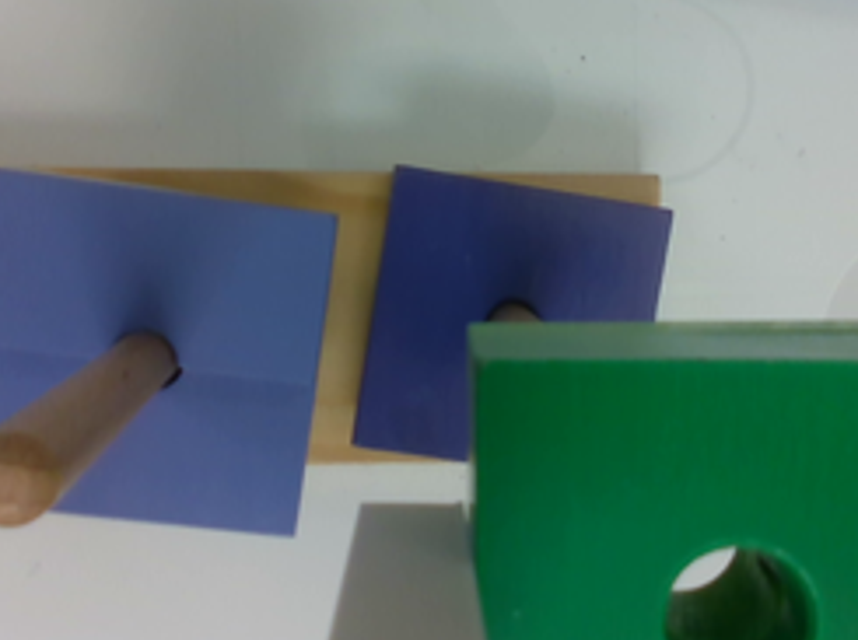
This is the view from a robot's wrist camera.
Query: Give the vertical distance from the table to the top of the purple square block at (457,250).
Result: Its top is 3.7 cm up.
